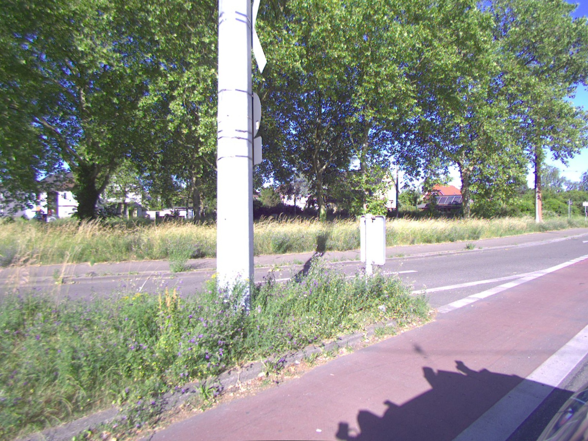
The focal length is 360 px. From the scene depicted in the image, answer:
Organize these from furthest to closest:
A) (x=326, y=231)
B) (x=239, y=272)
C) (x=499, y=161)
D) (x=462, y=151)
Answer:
1. (x=462, y=151)
2. (x=499, y=161)
3. (x=326, y=231)
4. (x=239, y=272)

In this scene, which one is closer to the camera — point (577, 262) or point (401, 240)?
point (577, 262)

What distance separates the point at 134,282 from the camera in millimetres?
8691

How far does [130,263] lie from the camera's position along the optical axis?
428 inches

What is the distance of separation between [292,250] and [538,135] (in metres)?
22.9

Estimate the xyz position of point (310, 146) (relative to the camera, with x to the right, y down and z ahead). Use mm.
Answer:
(1522, -6555, 33374)

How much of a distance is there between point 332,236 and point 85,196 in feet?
60.7

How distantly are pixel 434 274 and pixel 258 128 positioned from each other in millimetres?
6766

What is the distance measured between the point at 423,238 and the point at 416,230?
1.72ft

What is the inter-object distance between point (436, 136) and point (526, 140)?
6369 mm

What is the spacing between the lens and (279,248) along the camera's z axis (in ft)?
44.3

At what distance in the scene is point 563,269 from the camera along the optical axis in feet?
33.3

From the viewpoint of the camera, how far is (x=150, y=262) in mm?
11091

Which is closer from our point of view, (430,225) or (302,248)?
(302,248)

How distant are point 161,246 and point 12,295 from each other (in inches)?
188

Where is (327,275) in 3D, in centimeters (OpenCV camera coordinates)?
(87, 137, 953)

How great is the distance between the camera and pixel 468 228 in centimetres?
1914

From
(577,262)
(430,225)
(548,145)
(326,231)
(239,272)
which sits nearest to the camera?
(239,272)

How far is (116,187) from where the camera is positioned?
183 ft

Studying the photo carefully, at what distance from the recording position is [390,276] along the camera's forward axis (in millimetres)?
9262

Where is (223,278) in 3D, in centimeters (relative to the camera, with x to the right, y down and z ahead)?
(-179, 140, 921)

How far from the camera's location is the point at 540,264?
1108 cm
